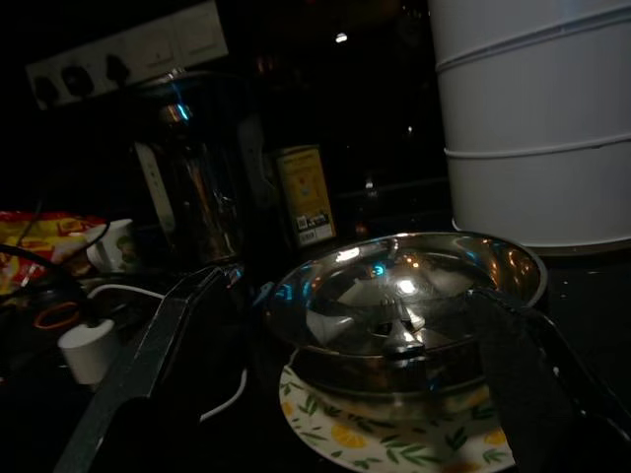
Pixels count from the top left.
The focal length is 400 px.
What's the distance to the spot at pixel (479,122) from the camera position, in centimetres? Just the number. 41.1
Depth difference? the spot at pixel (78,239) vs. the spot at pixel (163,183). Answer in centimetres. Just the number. 17.8
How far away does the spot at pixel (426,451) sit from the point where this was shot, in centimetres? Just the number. 20.5
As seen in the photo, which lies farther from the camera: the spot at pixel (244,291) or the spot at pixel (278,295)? spot at pixel (244,291)
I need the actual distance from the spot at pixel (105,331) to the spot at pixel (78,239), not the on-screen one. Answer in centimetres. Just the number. 44.6
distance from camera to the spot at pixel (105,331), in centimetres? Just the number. 27.6
